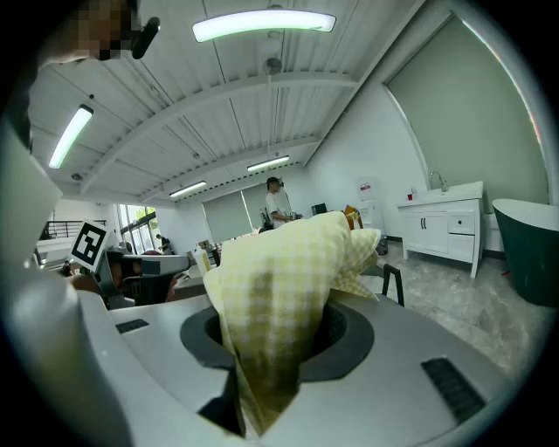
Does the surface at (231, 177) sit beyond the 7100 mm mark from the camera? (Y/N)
N

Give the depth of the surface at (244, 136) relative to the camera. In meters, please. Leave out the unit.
2.476

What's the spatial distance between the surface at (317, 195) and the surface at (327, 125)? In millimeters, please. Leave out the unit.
2611

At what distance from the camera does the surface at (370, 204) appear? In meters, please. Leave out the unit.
2.103

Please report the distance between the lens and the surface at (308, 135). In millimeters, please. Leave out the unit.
3104

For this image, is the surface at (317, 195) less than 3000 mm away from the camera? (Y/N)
N

